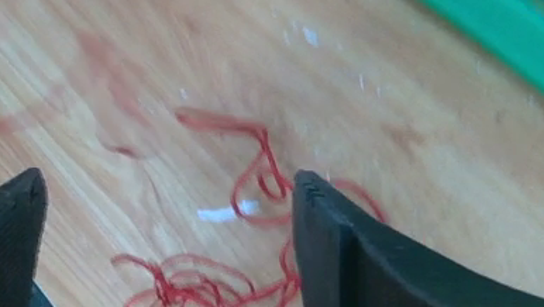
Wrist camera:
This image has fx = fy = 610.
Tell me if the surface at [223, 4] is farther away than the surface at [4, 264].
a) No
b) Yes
b)

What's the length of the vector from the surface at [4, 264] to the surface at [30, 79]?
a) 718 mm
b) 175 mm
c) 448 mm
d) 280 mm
d)

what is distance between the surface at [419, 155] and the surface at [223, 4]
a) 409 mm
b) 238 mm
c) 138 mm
c)

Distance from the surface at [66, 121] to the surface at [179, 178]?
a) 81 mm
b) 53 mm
a)

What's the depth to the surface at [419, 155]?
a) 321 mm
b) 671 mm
a)

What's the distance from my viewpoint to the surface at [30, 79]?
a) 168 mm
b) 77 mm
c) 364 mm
c)

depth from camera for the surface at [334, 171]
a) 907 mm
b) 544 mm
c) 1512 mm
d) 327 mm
d)

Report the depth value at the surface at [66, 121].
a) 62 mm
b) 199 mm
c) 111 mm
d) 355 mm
d)

